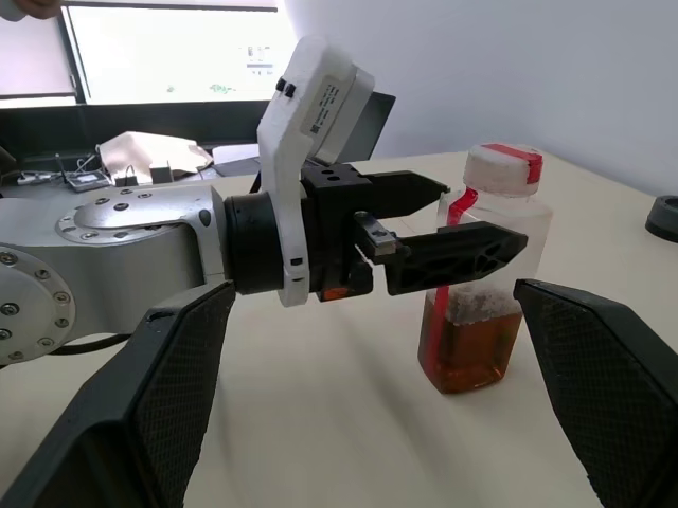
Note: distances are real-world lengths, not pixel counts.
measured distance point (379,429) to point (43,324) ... 0.19 meters
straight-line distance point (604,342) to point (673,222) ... 0.54 meters
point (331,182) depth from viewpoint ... 0.19 meters
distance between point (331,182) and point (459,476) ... 0.18 meters
